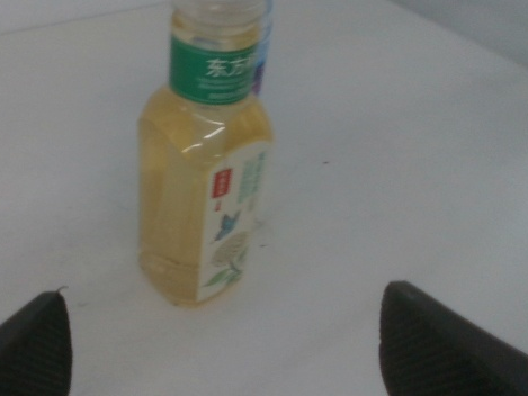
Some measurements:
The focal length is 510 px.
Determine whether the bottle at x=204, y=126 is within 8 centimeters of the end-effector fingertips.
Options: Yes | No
No
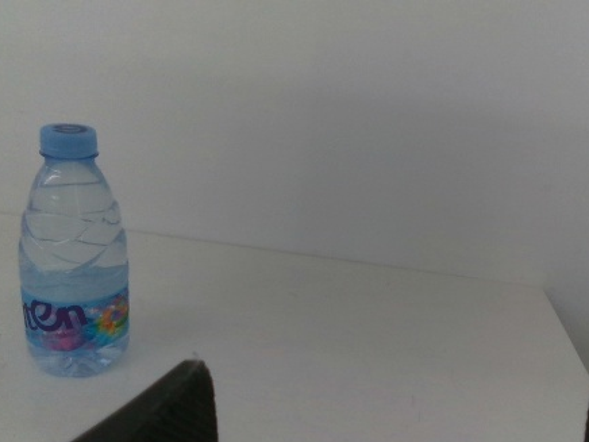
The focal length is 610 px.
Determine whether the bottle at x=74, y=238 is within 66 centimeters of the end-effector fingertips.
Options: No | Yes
Yes
